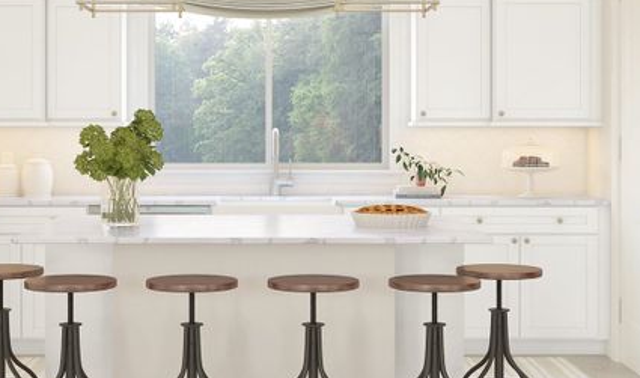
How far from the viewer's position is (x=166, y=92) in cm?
793

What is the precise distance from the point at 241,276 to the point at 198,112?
2.93 m

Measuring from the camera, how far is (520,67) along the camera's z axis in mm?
7371

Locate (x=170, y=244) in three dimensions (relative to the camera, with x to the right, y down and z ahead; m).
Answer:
(-0.66, 0.24, 5.08)

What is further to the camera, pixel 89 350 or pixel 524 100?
pixel 524 100

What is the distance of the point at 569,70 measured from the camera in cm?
737

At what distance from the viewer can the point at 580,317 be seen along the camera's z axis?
7.19m

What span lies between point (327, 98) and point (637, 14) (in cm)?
221

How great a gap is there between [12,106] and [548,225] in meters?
3.44

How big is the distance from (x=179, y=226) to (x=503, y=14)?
3.06 meters

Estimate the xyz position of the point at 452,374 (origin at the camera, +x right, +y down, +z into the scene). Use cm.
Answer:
(60, 84, 538)

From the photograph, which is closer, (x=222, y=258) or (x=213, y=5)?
(x=222, y=258)

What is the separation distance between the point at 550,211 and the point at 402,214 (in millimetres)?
2323

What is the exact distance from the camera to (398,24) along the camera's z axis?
7.82 m

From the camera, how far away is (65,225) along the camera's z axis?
17.6ft

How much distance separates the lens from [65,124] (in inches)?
288

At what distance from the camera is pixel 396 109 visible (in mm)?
7845

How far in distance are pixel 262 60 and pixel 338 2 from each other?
329 cm

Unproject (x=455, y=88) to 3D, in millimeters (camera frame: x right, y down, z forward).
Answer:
(868, -651, 7427)

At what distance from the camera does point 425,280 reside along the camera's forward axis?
15.6 ft

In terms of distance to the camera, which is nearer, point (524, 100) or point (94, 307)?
point (94, 307)
